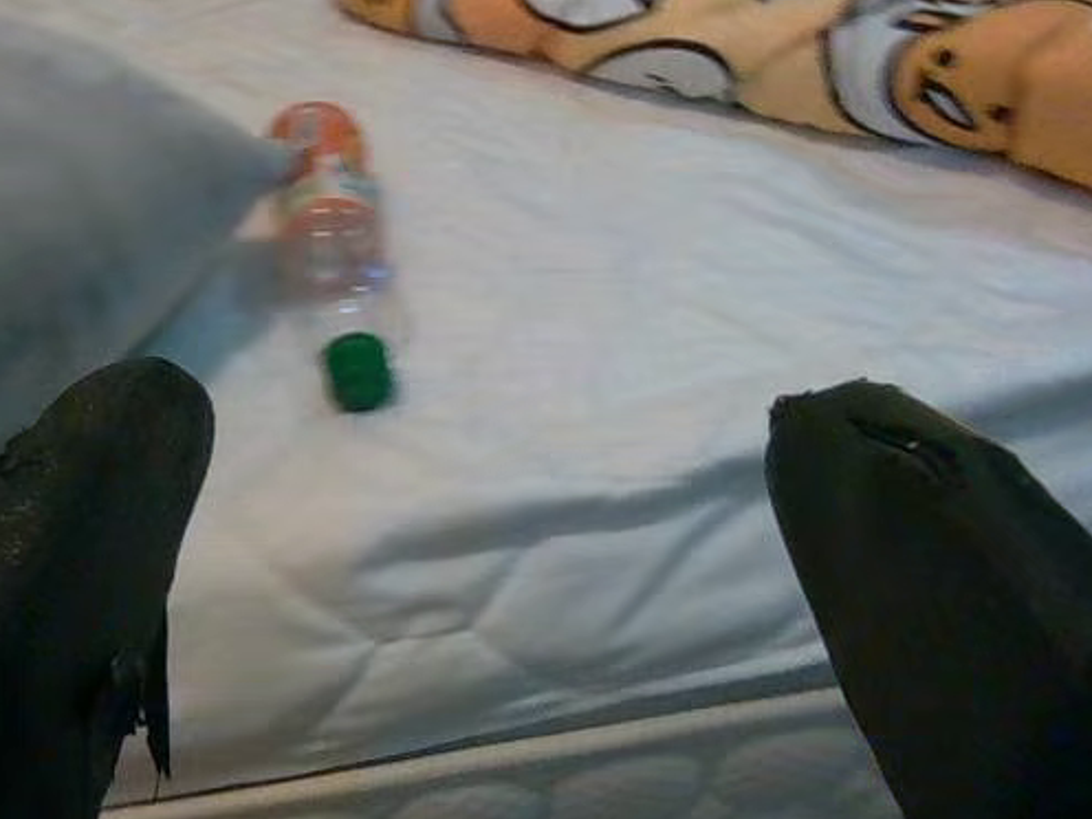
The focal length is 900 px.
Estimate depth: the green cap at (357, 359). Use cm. approximately 38.6 centimeters
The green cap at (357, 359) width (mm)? approximately 26 millimeters
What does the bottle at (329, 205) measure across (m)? approximately 0.049 meters
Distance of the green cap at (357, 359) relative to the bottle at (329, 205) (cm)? approximately 9.1 centimeters
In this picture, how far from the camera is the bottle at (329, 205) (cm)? approximately 43.5 centimeters
